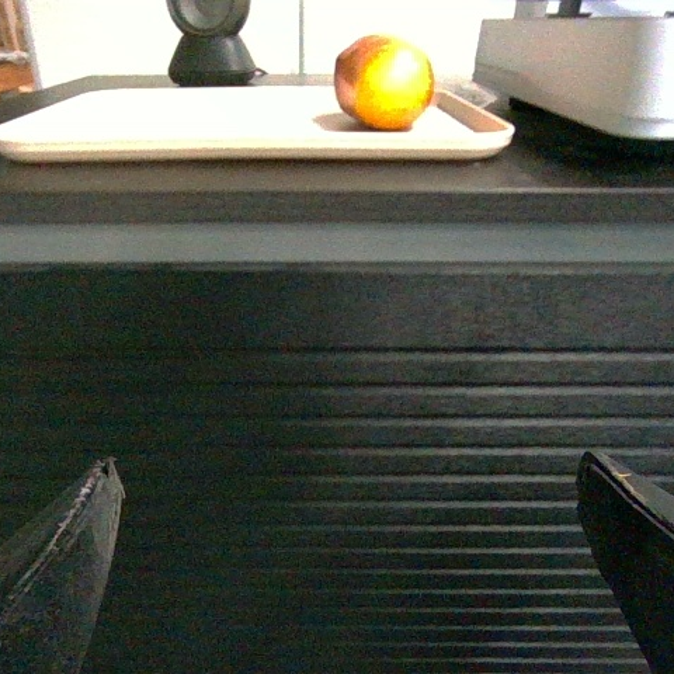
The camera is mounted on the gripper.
- wrist view, fingers at the mango, up or down?
= up
- Would you need to slide right to line up with the mango? Yes or no?
= Yes
- In gripper-forward terms, how far away is the mango from the tips in meters? Just the number.
= 0.316
